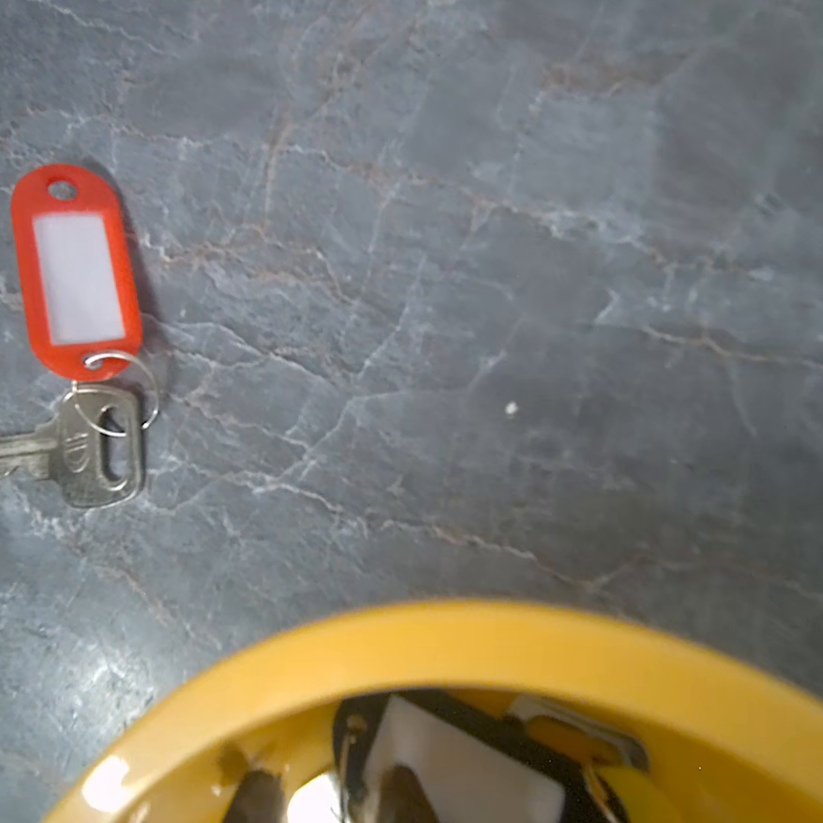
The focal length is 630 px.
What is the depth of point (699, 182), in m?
0.11
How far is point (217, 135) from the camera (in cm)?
13.9
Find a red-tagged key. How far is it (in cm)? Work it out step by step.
Location: (80, 298)
Edges: (60, 164), (92, 381)
Size in pixels = √((92 − 60)² + (381 − 164)²) = 219 px
True size ≈ 4.9 cm
Distance from the camera = focal length × true size ÷ size in pixels = 630 × 4.9 ÷ 219 = 14.1 cm
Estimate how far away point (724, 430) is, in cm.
10.7
